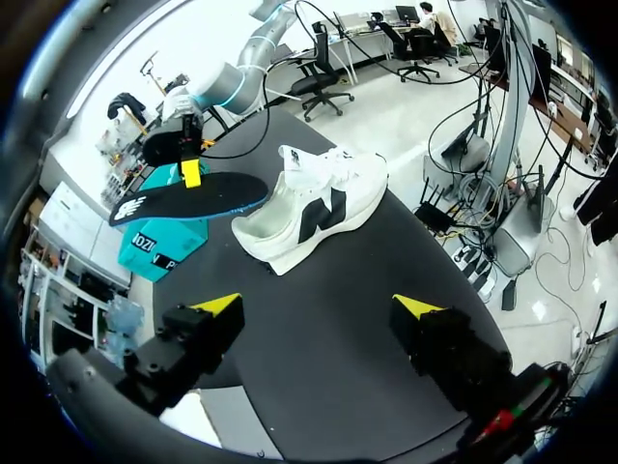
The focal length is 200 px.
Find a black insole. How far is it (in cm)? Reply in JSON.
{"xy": [224, 193], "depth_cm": 24.7}
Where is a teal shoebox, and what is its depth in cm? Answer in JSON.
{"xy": [155, 244], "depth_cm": 40.4}
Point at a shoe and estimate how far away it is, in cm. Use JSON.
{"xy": [326, 195], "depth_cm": 30.5}
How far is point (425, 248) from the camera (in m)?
0.284
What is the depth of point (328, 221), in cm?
32.1
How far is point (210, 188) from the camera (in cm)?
24.7
